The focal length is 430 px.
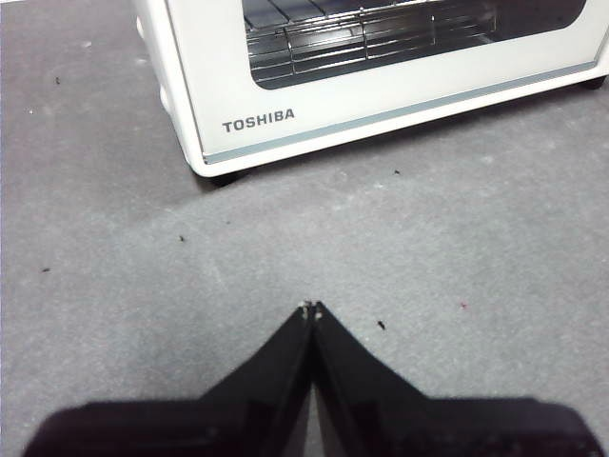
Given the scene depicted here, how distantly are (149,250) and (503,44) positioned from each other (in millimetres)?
249

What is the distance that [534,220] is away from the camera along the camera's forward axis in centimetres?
25.3

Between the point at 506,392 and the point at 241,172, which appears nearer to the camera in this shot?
the point at 506,392

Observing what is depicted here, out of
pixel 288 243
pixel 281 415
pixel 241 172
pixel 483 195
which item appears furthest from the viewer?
pixel 241 172

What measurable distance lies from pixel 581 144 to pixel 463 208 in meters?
0.118

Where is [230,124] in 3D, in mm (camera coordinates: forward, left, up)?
(238, 45, 58)

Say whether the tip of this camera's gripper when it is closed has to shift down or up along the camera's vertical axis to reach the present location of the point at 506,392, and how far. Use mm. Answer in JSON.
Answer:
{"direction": "down", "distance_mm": 39}

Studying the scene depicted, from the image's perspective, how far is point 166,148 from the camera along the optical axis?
1.045ft

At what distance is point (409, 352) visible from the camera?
196 mm

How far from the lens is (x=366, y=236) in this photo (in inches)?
9.77

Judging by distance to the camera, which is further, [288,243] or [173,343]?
[288,243]

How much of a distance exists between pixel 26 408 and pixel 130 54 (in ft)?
1.190

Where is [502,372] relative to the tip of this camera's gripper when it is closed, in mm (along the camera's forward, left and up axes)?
(65, -82, -33)

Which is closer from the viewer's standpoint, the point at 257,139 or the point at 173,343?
the point at 173,343

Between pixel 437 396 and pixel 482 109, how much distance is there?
0.807ft

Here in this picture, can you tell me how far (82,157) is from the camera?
312 mm

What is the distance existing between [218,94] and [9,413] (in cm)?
17.2

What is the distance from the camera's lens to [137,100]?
0.370 metres

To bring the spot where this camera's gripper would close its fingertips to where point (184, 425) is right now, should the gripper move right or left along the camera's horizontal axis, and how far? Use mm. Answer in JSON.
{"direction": "left", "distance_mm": 17}

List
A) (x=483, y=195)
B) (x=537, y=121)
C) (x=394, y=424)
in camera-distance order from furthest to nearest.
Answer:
(x=537, y=121) > (x=483, y=195) > (x=394, y=424)

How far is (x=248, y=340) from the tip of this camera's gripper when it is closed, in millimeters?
88

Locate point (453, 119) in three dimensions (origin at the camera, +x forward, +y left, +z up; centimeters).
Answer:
(33.4, -10.9, 8.5)

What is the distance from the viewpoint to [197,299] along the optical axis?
0.722ft

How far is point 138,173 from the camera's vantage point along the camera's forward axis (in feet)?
0.972

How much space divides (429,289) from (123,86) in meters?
0.326

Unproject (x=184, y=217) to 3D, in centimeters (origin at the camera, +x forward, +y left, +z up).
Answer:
(26.4, 7.8, 0.7)

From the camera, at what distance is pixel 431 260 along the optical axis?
234mm
